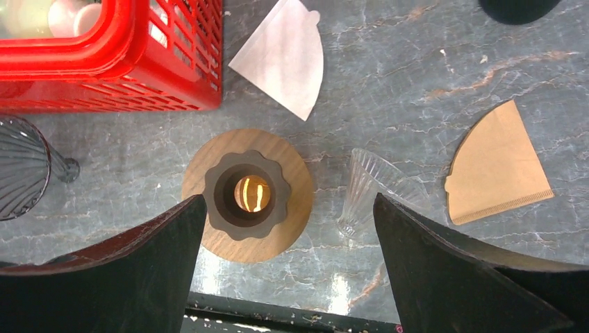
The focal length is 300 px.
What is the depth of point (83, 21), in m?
0.249
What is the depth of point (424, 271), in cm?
9.5
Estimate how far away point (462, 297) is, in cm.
7.3
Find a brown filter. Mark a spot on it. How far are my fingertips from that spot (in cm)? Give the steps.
Where the fingertips would meet: at (289, 202), depth ≈ 14.9 cm
Brown filter: at (496, 180), depth ≈ 33.8 cm
Forward = object depth − fingertip depth = 33.8 − 14.9 = 18.9 cm
Right of the fingertips ≈ 23.3 cm
Down from the fingertips ≈ -0.3 cm
Total distance = √(forward² + right² + down²) = √(18.9² + 23.3² + (-0.3)²) = 30.0 cm
